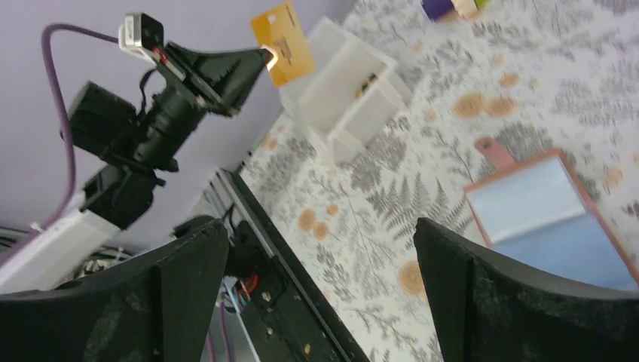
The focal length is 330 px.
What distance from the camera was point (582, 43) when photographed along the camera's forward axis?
0.367 m

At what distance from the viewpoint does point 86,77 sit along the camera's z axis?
59.1 cm

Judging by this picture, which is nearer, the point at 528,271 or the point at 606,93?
the point at 528,271

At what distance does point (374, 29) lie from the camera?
61.5cm

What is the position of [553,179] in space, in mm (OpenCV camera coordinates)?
(227, -5, 317)

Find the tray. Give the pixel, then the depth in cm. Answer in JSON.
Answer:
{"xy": [331, 113], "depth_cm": 57.6}

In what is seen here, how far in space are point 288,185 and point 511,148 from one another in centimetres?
37.7

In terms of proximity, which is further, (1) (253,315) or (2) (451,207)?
(1) (253,315)

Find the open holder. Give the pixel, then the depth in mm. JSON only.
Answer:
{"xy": [542, 207], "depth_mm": 326}

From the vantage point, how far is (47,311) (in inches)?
2.06

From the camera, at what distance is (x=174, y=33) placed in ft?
2.048

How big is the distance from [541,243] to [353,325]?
244 mm

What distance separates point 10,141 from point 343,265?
0.632 metres

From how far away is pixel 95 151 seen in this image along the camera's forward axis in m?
0.366

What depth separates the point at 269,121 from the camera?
0.766 m

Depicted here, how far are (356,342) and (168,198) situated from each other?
58.7cm

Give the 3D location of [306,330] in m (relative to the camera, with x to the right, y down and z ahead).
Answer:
(-0.024, 0.213, 0.475)

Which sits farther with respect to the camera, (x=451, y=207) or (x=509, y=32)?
(x=509, y=32)

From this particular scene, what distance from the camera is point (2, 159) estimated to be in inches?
23.10
